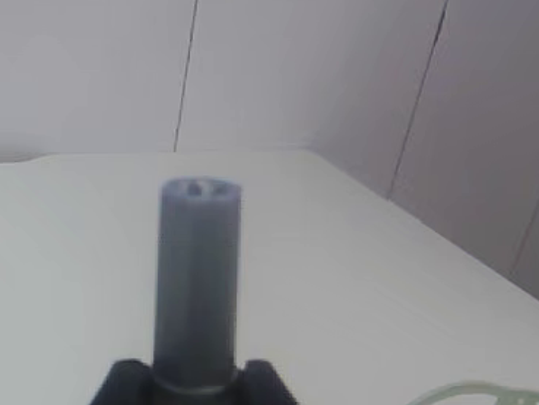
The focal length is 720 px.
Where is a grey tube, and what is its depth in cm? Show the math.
Location: (199, 222)
Endpoints: (154, 386), (229, 388)
Apparent size = √((229 - 154)² + (388 - 386)²) = 75 px
Real size ≈ 1.1 cm
Distance = focal length · real size / apparent size = 720 · 1.1 / 75 = 10.6 cm
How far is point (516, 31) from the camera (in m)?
1.131
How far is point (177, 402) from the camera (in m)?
0.107
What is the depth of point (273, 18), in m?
0.944
